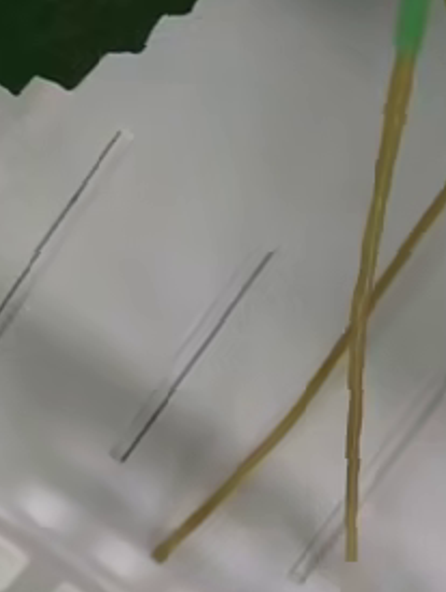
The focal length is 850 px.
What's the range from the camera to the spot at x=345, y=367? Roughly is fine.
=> 0.23 meters
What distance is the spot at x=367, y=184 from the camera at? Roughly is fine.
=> 0.23 meters
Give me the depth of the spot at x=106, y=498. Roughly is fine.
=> 0.23 meters
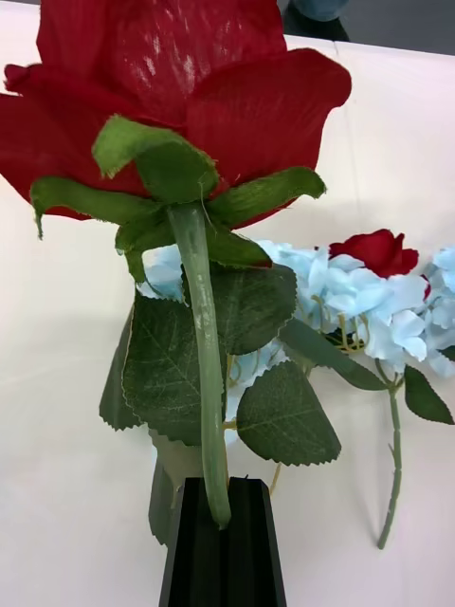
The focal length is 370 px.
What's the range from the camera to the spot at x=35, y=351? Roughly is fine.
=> 0.29 meters
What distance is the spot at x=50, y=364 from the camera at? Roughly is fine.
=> 0.29 meters
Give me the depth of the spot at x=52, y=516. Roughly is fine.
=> 0.28 meters
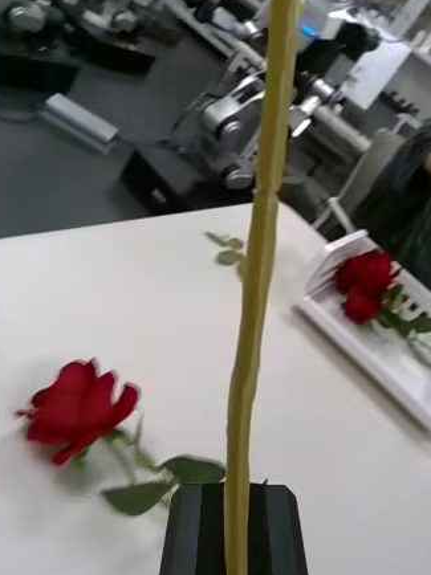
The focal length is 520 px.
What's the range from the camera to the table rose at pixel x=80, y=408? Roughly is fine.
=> 0.43 meters
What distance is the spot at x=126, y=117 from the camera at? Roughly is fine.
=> 3.18 meters
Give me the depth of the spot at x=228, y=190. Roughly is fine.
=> 2.67 meters
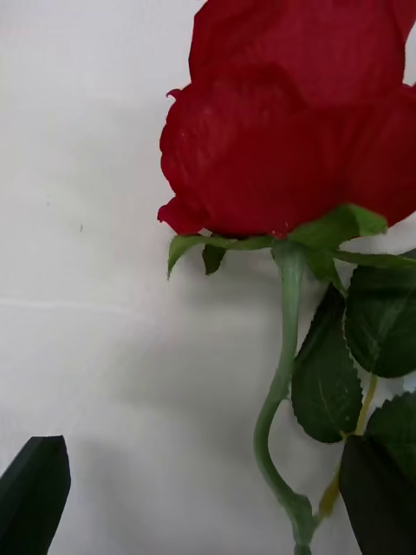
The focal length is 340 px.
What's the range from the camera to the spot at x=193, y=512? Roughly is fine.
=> 0.13 meters
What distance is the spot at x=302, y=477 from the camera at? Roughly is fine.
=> 0.13 meters
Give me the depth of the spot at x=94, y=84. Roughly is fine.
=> 0.14 meters
